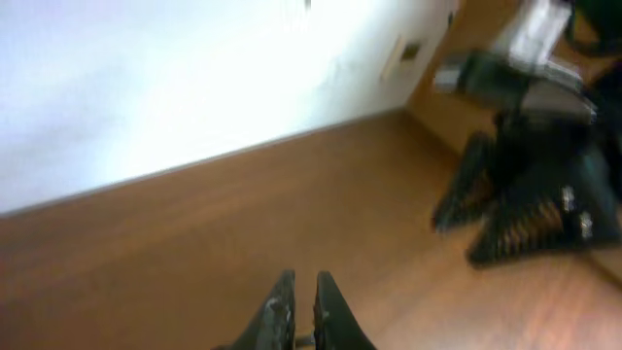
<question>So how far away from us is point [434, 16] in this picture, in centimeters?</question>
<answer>I'd estimate 85.5 centimeters.</answer>
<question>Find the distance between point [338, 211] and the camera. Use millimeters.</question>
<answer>691 millimeters from the camera.</answer>
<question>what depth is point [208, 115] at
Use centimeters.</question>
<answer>It's roughly 60.9 centimeters from the lens.</answer>
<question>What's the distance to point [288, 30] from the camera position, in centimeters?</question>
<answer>I'd estimate 58.6 centimeters.</answer>
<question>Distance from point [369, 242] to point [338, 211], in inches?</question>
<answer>Somewhere around 3.7 inches.</answer>
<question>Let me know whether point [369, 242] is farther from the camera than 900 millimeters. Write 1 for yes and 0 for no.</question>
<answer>0</answer>
